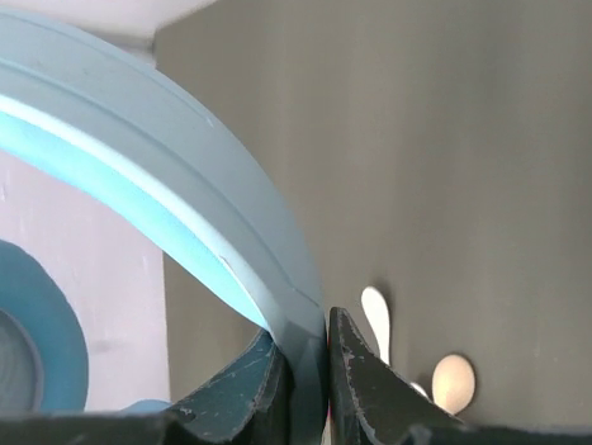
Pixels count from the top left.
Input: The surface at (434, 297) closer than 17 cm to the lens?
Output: Nope.
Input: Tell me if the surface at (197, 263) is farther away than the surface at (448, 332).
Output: Nope.
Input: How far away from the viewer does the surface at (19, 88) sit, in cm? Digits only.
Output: 9.2
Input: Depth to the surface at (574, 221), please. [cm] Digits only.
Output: 27.4
